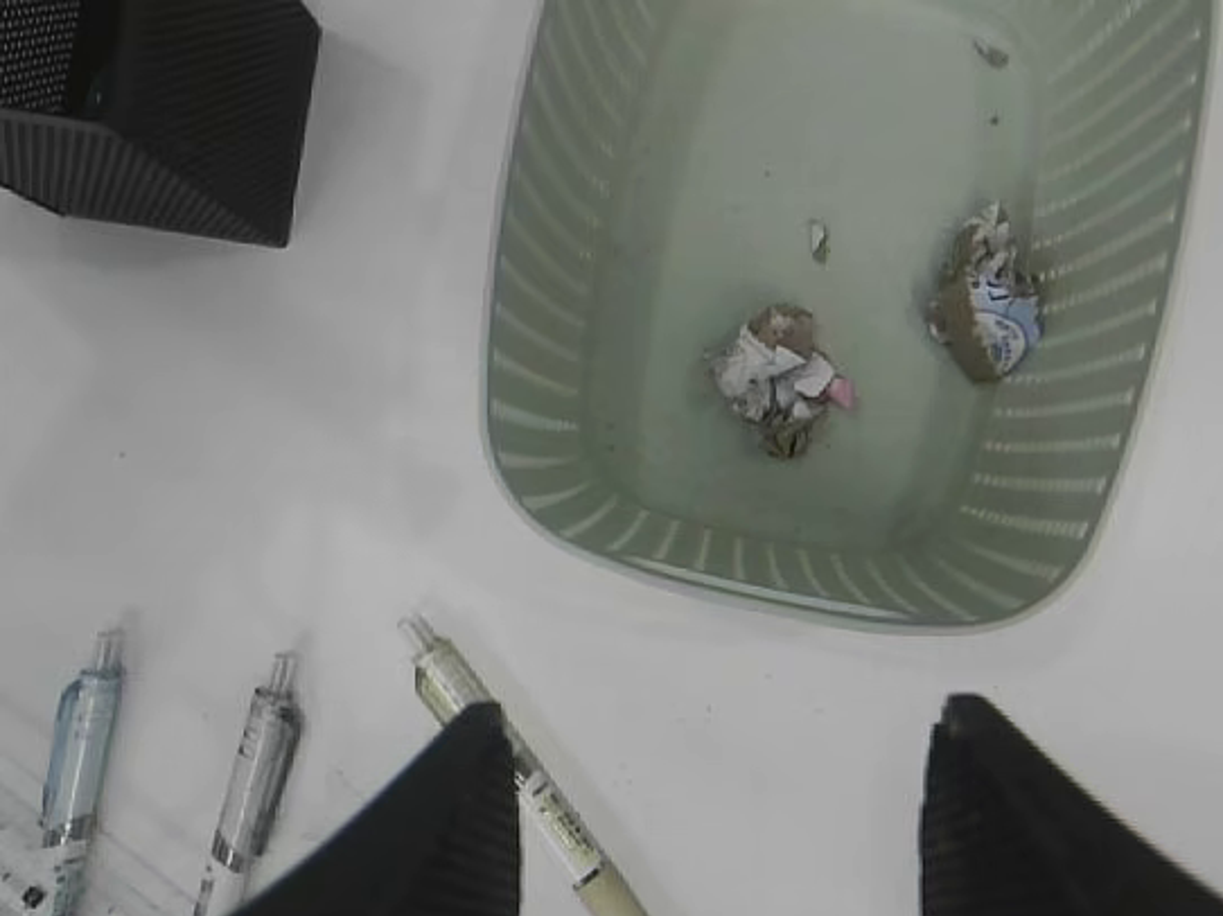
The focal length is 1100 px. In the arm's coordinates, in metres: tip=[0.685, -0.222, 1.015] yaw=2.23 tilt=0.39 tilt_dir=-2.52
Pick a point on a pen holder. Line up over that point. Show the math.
Pen holder: at (159, 113)
Where the gripper would land: (696, 592)
Offset right in the image ≈ -0.121 m
Offset up in the image ≈ 0.109 m
Image right, in the arm's axes = (cos(yaw), sin(yaw)) = (cos(2.23), sin(2.23)) = (-0.612, 0.790)
Image up, in the arm's axes = (-sin(yaw), cos(yaw)) = (-0.790, -0.612)
Move = offset right · image right + offset up · image up = -0.121 · (-0.612, 0.790) + 0.109 · (-0.790, -0.612) = (-0.012, -0.162) m
New position = tip + move = (0.685, -0.222) + (-0.012, -0.162) = (0.673, -0.384) m
Distance to move = √((-0.012)² + (-0.162)²) = 0.162 m
Lined up to begin with (within 0.02 m)? 0.162 ≥ 0.02, so no
